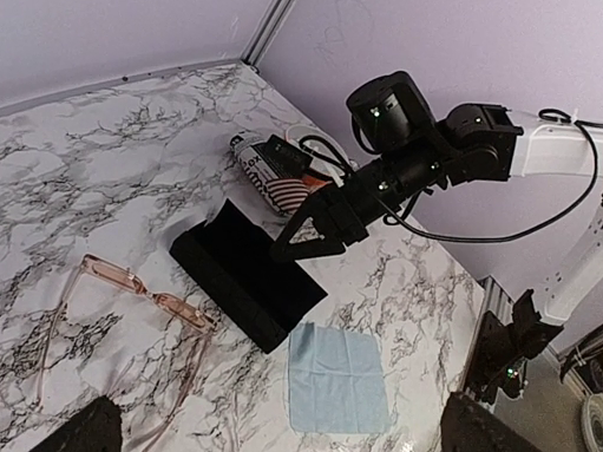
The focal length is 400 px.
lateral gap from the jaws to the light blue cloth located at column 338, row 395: Right by 6.9 cm.
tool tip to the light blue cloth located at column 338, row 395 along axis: 23.6 cm.
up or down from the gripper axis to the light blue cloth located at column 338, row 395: Down.
